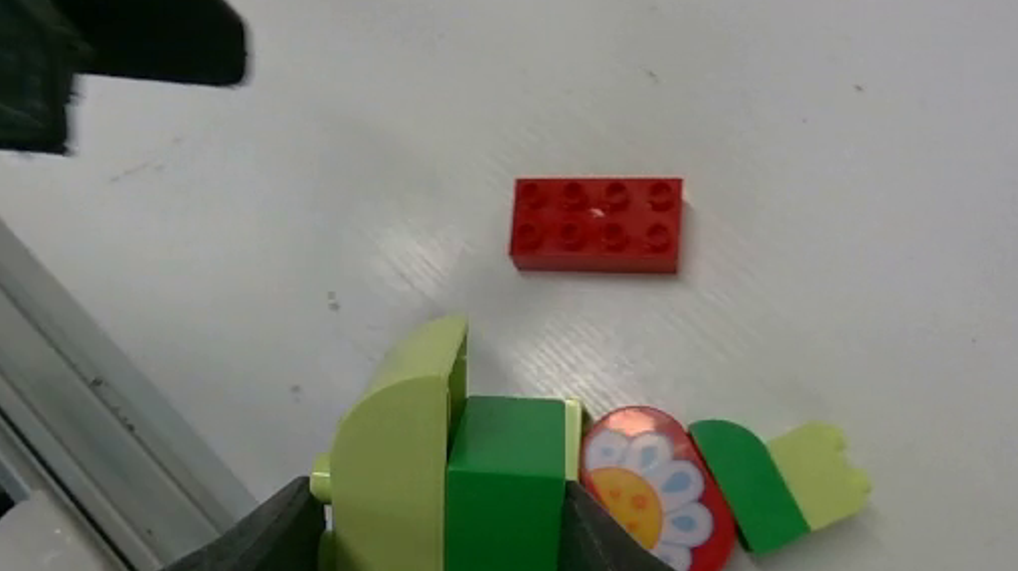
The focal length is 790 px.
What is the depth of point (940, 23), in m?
0.295
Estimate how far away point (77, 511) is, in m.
0.355
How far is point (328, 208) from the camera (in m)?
0.344
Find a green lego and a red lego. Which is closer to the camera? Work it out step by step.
Green lego: at (503, 479), depth ≈ 12.7 cm
Red lego: at (572, 224), depth ≈ 29.3 cm
Comparison: 12.7 < 29.3
Closer: green lego
